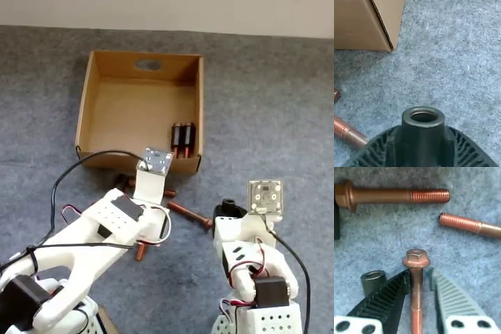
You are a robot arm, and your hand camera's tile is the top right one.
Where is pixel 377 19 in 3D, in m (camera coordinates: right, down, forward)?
(-0.024, -0.040, 0.167)

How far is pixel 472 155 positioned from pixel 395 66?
0.354 feet

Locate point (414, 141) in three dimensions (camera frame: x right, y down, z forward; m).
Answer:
(-0.001, 0.024, 0.111)

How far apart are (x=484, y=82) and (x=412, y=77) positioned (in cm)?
5.1

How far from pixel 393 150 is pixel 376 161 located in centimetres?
1.2

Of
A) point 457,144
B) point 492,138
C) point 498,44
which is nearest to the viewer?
point 457,144

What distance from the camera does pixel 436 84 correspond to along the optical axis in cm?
18.4

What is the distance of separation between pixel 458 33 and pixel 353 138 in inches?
4.14

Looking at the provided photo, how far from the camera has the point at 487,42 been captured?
7.55 inches

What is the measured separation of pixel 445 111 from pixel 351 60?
0.081 meters

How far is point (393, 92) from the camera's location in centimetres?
18.6

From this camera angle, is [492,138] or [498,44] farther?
[498,44]

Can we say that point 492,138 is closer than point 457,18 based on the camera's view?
Yes

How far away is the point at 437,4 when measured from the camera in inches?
8.37

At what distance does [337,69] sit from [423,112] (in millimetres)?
101

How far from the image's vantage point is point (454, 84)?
0.182 meters

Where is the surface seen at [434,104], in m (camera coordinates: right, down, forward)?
(0.012, 0.014, 0.178)

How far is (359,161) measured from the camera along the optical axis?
0.329 feet

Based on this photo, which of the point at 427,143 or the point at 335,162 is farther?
the point at 335,162

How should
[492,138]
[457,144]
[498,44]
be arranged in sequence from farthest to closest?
[498,44]
[492,138]
[457,144]

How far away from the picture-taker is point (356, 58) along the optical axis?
203mm

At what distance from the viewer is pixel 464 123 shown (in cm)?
17.0

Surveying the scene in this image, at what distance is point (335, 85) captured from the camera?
19.6 cm
